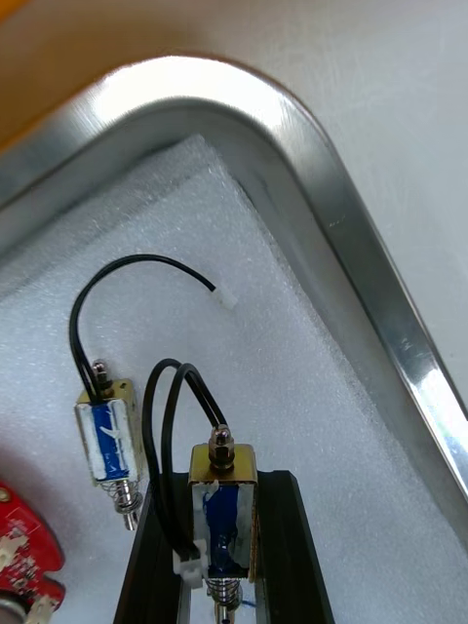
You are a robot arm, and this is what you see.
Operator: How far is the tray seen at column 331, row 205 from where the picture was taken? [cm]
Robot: Around 8.8 centimetres.
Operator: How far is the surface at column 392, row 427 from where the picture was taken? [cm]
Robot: Around 13.3 centimetres.
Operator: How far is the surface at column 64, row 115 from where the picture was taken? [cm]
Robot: Around 8.4 centimetres.
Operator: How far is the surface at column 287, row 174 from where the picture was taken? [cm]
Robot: Around 8.9 centimetres.
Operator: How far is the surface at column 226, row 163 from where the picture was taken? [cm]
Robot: Around 10.8 centimetres.
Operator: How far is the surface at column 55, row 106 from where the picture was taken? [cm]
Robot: Around 8.3 centimetres.
